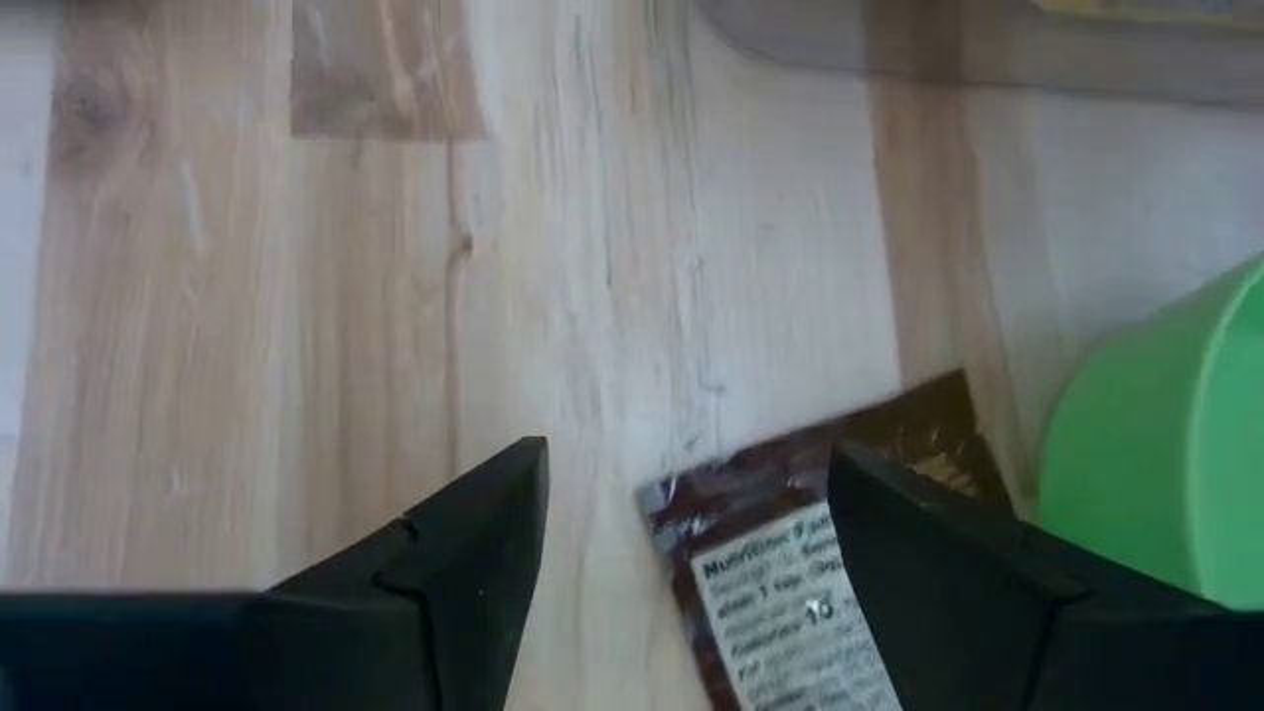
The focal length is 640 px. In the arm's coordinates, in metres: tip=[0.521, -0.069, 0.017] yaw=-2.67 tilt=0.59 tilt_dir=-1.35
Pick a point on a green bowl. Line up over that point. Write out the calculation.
Green bowl: at (1152, 471)
Going straight down, the gripper lands at: (664, 472)
Error right in the image ≈ 0.077 m
Error up in the image ≈ 0.000 m
Image right, in the arm's axes = (cos(yaw), sin(yaw)) = (cos(-2.67), sin(-2.67)) = (-0.891, -0.454)
Image up, in the arm's axes = (-sin(yaw), cos(yaw)) = (0.454, -0.891)
Move = error right × image right + error up × image up = 0.077 × (-0.891, -0.454) + 0.000 × (0.454, -0.891) = (-0.069, -0.035) m
Target = tip + move = (0.521, -0.069) + (-0.069, -0.035) = (0.452, -0.104) m
Length of the move = √((-0.069)² + (-0.035)²) = 0.077 m
Lined up before moving (within 0.02 m)? 0.077 ≥ 0.02, so no
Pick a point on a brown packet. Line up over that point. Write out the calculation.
Brown packet: at (735, 512)
Going straight down, the gripper lands at: (664, 472)
Error right in the image ≈ 0.015 m
Error up in the image ≈ -0.008 m
Image right, in the arm's axes = (cos(yaw), sin(yaw)) = (cos(-2.67), sin(-2.67)) = (-0.891, -0.454)
Image up, in the arm's axes = (-sin(yaw), cos(yaw)) = (0.454, -0.891)
Move = error right × image right + error up × image up = 0.015 × (-0.891, -0.454) + (-0.008) × (0.454, -0.891) = (-0.017, 0.000) m
Target = tip + move = (0.521, -0.069) + (-0.017, 0.000) = (0.504, -0.069) m
Length of the move = √((-0.017)² + 0.000²) = 0.017 m
Lined up before moving (within 0.02 m)? 0.017 < 0.02, so yes
